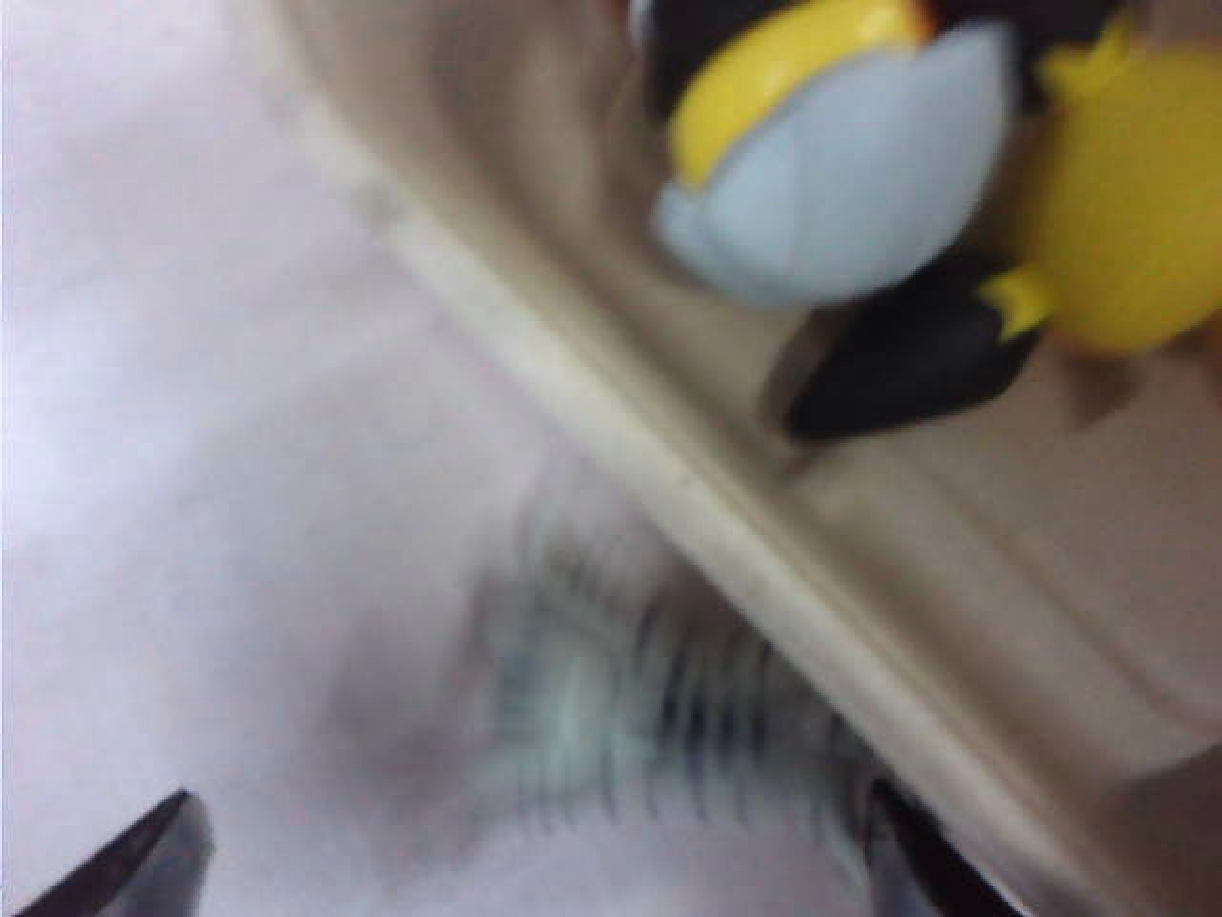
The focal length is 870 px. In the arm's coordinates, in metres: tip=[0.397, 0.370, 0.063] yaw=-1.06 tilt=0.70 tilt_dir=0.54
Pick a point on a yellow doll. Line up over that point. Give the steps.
Yellow doll: at (1127, 213)
Spot straight below the gripper: (560, 756)
Gap right in the image ≈ 0.060 m
Gap up in the image ≈ 0.063 m
Image right, in the arm's axes = (cos(yaw), sin(yaw)) = (cos(-1.06), sin(-1.06)) = (0.489, -0.872)
Image up, in the arm's axes = (-sin(yaw), cos(yaw)) = (0.872, 0.489)
Move = gap right * image right + gap up * image up = 0.060 * (0.489, -0.872) + 0.063 * (0.872, 0.489) = (0.084, -0.022) m
Goal = tip + move = (0.397, 0.370) + (0.084, -0.022) = (0.481, 0.348) m
Length of the move = sqrt(0.084^2 + (-0.022)^2) = 0.087 m
Already lined up (within 0.02 m)? 0.087 >= 0.02, so no
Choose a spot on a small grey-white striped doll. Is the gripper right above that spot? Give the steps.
Small grey-white striped doll: at (631, 717)
Spot straight below the gripper: (560, 756)
Gap right in the image ≈ 0.009 m
Gap up in the image ≈ 0.006 m
Image right, in the arm's axes = (cos(yaw), sin(yaw)) = (cos(-1.06), sin(-1.06)) = (0.489, -0.872)
Image up, in the arm's axes = (-sin(yaw), cos(yaw)) = (0.872, 0.489)
Move = gap right * image right + gap up * image up = 0.009 * (0.489, -0.872) + 0.006 * (0.872, 0.489) = (0.010, -0.005) m
Goal = tip + move = (0.397, 0.370) + (0.010, -0.005) = (0.407, 0.365) m
Length of the move = sqrt(0.010^2 + (-0.005)^2) = 0.011 m
Lined up (within 0.02 m)? 0.011 < 0.02, so yes
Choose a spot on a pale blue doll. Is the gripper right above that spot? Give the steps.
Pale blue doll: at (841, 172)
Spot straight below the gripper: (560, 756)
Gap right in the image ≈ 0.029 m
Gap up in the image ≈ 0.065 m
Image right, in the arm's axes = (cos(yaw), sin(yaw)) = (cos(-1.06), sin(-1.06)) = (0.489, -0.872)
Image up, in the arm's axes = (-sin(yaw), cos(yaw)) = (0.872, 0.489)
Move = gap right * image right + gap up * image up = 0.029 * (0.489, -0.872) + 0.065 * (0.872, 0.489) = (0.071, 0.006) m
Goal = tip + move = (0.397, 0.370) + (0.071, 0.006) = (0.468, 0.376) m
Length of the move = sqrt(0.071^2 + 0.006^2) = 0.071 m
Lined up (within 0.02 m)? 0.071 >= 0.02, so no
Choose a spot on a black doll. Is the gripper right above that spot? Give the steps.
Black doll: at (917, 365)
Spot straight below the gripper: (560, 756)
Gap right in the image ≈ 0.043 m
Gap up in the image ≈ 0.050 m
Image right, in the arm's axes = (cos(yaw), sin(yaw)) = (cos(-1.06), sin(-1.06)) = (0.489, -0.872)
Image up, in the arm's axes = (-sin(yaw), cos(yaw)) = (0.872, 0.489)
Move = gap right * image right + gap up * image up = 0.043 * (0.489, -0.872) + 0.050 * (0.872, 0.489) = (0.065, -0.013) m
Goal = tip + move = (0.397, 0.370) + (0.065, -0.013) = (0.462, 0.357) m
Length of the move = sqrt(0.065^2 + (-0.013)^2) = 0.066 m
Lined up (within 0.02 m)? 0.066 >= 0.02, so no
